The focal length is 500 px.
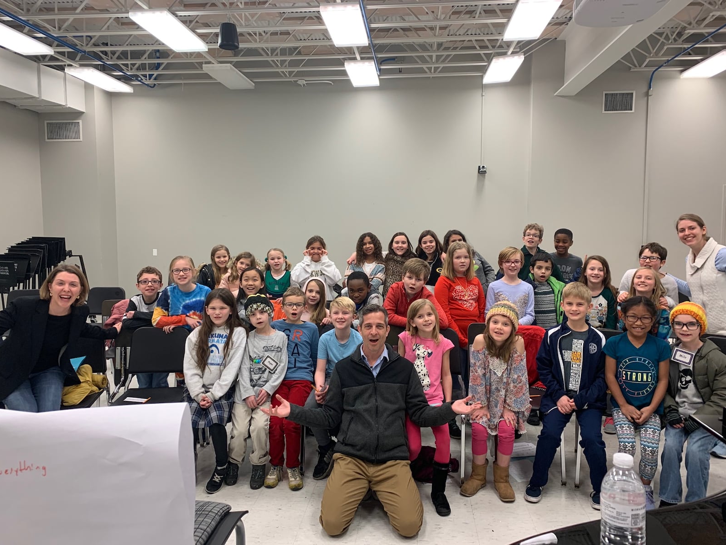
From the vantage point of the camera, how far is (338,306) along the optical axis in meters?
3.36

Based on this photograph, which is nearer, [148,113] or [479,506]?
[479,506]

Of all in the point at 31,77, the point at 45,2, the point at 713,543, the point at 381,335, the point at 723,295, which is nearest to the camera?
the point at 713,543

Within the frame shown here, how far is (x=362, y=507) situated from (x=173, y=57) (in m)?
7.84

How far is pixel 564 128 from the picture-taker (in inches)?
301

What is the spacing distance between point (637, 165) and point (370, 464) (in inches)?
273

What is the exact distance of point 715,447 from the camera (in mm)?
3381

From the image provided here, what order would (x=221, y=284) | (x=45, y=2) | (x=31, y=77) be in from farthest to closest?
(x=31, y=77)
(x=45, y=2)
(x=221, y=284)

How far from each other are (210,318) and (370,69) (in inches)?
184

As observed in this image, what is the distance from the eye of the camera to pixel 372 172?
8.24m

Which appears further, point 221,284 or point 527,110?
point 527,110

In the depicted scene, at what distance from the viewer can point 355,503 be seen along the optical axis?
2674mm

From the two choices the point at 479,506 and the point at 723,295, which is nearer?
the point at 479,506

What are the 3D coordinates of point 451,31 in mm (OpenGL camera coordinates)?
(1242, 3393, -7014)

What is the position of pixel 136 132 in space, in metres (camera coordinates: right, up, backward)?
(-3.89, 2.40, -8.57)

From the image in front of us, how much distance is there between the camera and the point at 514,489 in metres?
3.12

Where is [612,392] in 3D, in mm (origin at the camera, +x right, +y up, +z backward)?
(1514, -725, -3020)

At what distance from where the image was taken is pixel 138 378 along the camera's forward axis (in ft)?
13.3

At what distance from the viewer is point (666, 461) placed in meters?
2.81

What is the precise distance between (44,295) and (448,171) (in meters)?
6.22

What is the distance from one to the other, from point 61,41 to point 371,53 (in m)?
4.24

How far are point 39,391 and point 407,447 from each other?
7.66 ft

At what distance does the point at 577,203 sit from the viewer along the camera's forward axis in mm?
7696
